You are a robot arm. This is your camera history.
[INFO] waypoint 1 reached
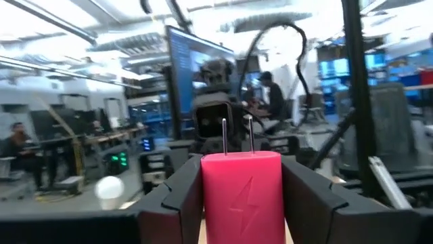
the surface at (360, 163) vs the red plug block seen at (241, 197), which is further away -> the surface at (360, 163)
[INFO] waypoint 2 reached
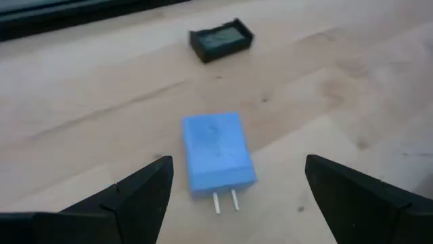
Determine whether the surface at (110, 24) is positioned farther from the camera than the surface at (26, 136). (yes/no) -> yes
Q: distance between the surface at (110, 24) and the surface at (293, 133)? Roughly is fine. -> 0.2 metres
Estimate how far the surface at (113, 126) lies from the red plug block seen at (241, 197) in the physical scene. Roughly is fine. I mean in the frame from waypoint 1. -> 5.4 metres
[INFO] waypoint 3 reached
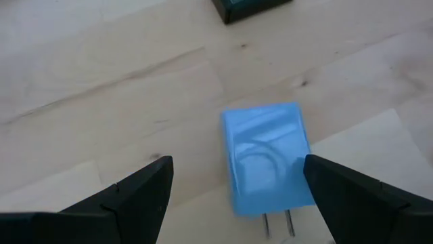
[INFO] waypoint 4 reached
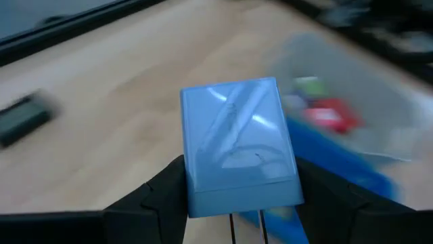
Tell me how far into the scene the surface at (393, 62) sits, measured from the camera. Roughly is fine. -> 0.5 metres
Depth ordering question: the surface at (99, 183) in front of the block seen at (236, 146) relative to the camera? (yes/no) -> no
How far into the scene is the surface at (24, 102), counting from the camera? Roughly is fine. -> 0.2 metres
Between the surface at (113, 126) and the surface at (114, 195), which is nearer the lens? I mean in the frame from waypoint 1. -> the surface at (114, 195)
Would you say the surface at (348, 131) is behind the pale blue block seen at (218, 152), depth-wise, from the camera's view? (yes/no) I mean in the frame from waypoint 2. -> yes
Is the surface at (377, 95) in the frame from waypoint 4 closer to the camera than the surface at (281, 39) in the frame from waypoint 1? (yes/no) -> yes
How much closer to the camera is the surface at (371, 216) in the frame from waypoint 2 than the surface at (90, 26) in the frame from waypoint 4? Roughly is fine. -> 0.3 metres
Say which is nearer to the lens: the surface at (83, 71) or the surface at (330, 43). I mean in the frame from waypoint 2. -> the surface at (83, 71)
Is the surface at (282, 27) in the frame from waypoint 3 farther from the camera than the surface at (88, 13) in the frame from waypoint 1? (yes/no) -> no
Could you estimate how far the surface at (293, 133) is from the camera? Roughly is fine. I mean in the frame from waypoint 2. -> 0.2 metres
